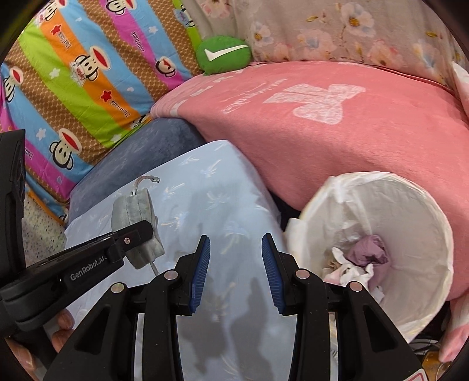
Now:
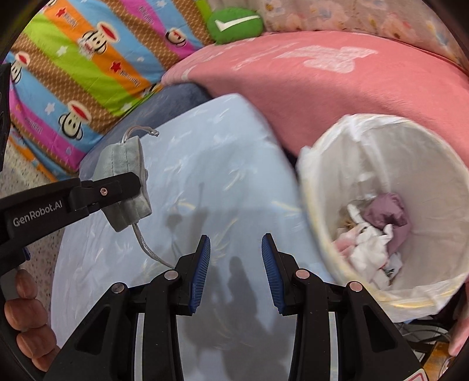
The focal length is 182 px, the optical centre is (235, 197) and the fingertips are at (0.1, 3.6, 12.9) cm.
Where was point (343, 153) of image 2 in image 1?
[328, 211]
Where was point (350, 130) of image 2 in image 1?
[335, 193]
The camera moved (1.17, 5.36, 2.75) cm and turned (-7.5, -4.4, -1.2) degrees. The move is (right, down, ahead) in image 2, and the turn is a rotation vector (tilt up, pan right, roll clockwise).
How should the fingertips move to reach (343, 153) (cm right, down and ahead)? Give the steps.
Match in image 1: (328, 211)
Lens distortion: too large to triangulate
Depth ~ 21.5 cm
Right of the camera ~ 14.8 cm
Down from the camera ~ -6.1 cm
From the fingertips = (right, down, depth) - fingertips = (14.8, -6.1, 21.5) - (0.1, 3.6, 12.9) = (14.7, -9.7, 8.6) cm
Between the fingers? no
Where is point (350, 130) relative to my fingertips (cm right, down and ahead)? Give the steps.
Match in image 1: (335, 193)
Lens distortion: too large to triangulate
Depth ~ 18.5 cm
Right of the camera ~ 14.4 cm
Down from the camera ~ -8.4 cm
From the fingertips = (right, down, depth) - fingertips = (14.4, -8.4, 18.5) - (0.1, 3.6, 12.9) = (14.3, -12.0, 5.6) cm
Between the fingers? no
